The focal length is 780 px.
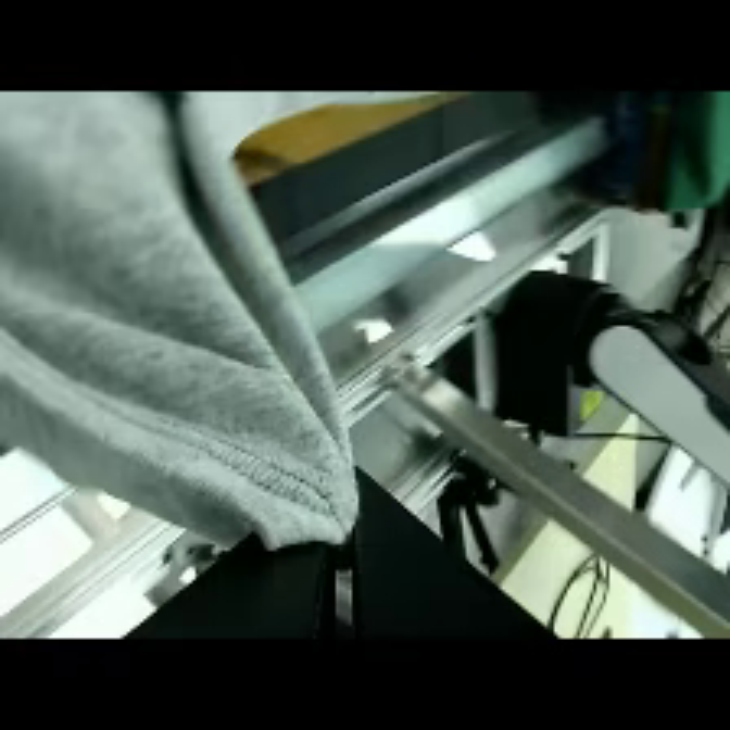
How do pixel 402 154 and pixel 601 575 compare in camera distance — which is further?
pixel 601 575

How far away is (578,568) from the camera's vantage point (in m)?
0.962

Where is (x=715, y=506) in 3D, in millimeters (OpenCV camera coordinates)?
(768, 265, 1604)

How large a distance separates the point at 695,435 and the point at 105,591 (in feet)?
1.466

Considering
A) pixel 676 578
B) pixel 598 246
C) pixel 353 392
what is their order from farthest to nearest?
pixel 598 246
pixel 353 392
pixel 676 578

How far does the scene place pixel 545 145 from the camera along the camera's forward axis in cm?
69.7

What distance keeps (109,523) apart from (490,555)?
1.504 feet

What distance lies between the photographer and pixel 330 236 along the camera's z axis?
0.533 meters

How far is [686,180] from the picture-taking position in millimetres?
794

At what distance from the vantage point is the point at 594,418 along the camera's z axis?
0.937m

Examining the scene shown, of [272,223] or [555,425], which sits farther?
[555,425]

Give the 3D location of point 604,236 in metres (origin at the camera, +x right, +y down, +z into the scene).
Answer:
(0.278, -0.149, 0.823)

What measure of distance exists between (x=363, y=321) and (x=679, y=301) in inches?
30.12

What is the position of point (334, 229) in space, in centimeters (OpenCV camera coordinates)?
(-0.4, -10.1, 53.5)

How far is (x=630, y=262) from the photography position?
93.0 cm

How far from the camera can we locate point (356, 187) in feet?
1.781

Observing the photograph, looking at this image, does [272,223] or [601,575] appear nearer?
[272,223]

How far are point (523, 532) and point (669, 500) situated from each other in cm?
63.0

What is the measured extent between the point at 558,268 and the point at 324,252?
31.5cm

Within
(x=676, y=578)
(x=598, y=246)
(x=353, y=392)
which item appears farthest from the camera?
(x=598, y=246)

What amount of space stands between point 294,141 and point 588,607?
30.86 inches

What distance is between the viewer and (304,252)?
20.40 inches

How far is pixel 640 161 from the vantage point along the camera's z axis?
0.809 metres
